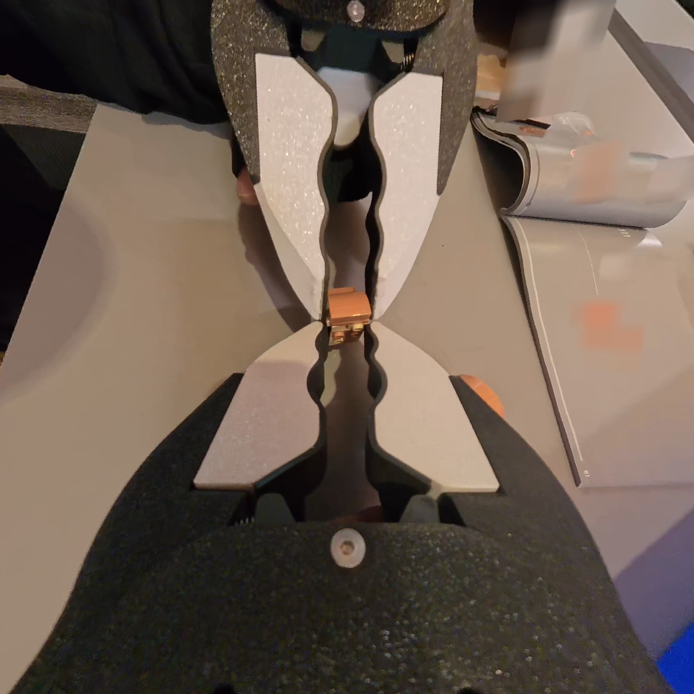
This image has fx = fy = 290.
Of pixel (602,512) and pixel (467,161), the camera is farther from pixel (467,161).
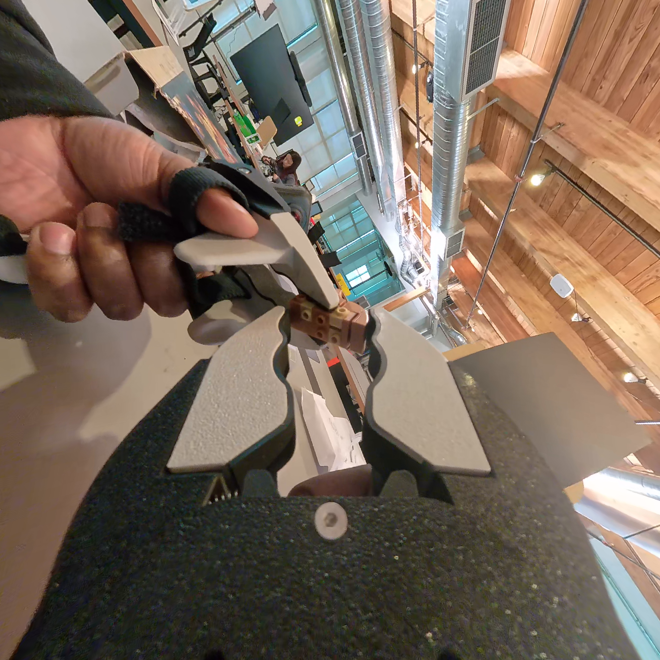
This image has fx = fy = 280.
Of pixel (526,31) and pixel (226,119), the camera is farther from pixel (226,119).
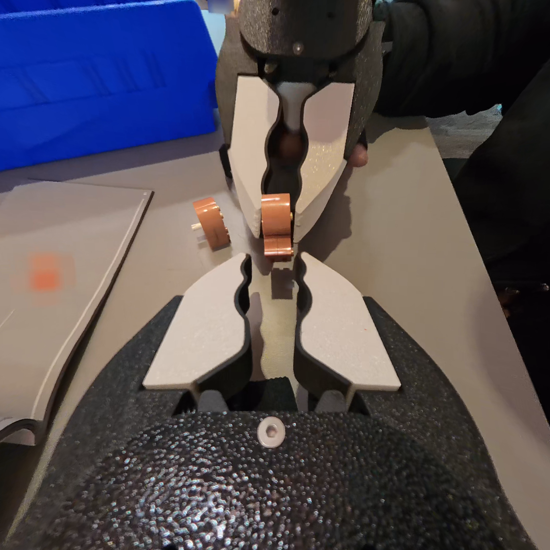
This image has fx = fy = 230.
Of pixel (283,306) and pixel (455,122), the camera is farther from pixel (455,122).
